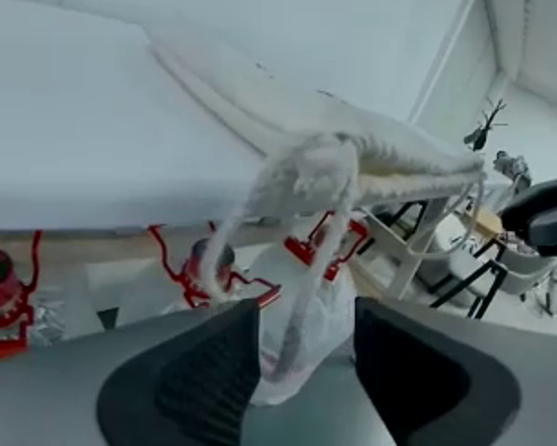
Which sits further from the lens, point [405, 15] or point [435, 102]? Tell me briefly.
Point [435, 102] lies farther out.
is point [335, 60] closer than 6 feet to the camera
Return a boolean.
True
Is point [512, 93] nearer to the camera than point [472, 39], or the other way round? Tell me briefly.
Should be point [472, 39].
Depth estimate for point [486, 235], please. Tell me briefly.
It's roughly 7.0 feet from the lens.
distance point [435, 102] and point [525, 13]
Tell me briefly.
Roughly 5.9 feet in a straight line.
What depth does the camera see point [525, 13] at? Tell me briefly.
Its depth is about 5.9 feet.
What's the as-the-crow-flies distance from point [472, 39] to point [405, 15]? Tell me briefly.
Somewhere around 6.2 feet.
